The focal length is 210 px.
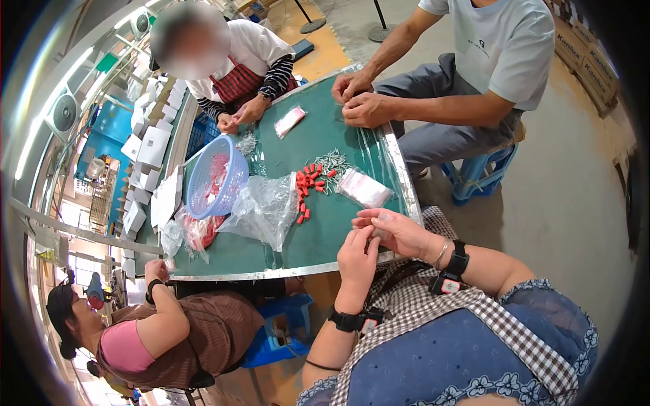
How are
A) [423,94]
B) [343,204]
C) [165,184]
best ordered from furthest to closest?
[165,184] > [423,94] > [343,204]

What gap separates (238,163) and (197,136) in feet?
5.867

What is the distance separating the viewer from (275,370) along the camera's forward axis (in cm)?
117.7

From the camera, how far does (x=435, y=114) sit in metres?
0.383

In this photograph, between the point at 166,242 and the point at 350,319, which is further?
the point at 166,242

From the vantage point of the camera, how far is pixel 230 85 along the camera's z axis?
26.16 inches

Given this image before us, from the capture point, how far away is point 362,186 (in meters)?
0.450

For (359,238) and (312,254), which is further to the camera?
(312,254)

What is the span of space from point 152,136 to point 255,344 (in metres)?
1.443

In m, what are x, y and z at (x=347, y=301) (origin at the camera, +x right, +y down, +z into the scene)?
(0.041, 0.184, 0.351)

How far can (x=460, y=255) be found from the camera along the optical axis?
0.973 feet

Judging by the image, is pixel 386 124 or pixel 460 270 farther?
pixel 386 124

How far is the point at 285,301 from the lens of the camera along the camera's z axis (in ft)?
3.331

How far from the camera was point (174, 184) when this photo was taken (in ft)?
2.677

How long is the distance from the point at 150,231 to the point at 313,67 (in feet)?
6.273

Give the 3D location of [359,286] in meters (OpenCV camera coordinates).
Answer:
(0.062, 0.151, 0.347)

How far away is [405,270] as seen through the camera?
0.513m

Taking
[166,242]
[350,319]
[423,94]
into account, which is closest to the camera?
[350,319]

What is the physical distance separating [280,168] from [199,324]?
2.027 feet

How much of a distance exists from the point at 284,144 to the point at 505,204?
116.9 centimetres

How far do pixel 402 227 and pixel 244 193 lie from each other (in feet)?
1.239

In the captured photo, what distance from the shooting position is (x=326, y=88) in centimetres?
58.4

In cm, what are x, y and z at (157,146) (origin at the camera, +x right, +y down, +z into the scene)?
(-115.3, -38.4, 104.8)
